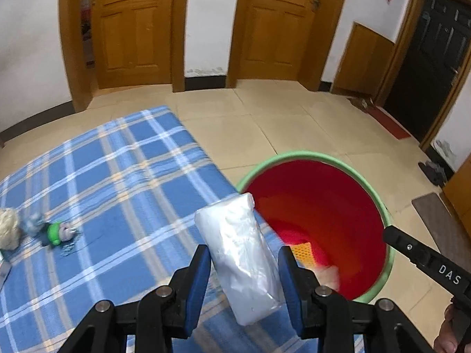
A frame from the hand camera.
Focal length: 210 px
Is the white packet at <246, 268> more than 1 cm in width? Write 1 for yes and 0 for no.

1

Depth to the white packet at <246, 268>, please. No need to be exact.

roughly 0.10 m

